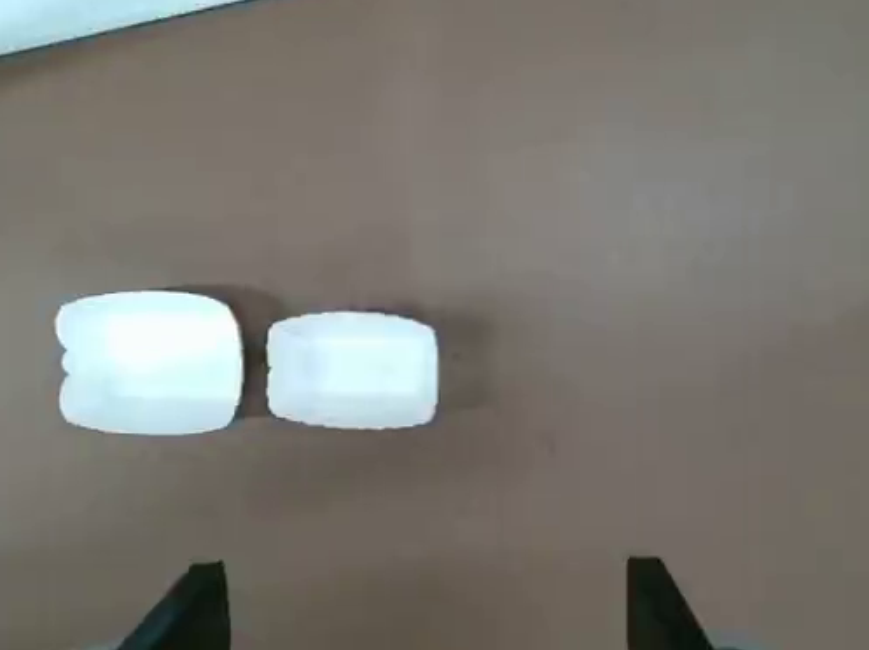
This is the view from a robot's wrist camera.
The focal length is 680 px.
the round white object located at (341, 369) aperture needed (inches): 3
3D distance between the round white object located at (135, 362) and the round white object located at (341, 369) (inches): 7
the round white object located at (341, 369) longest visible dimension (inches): 5
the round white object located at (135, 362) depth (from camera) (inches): 21
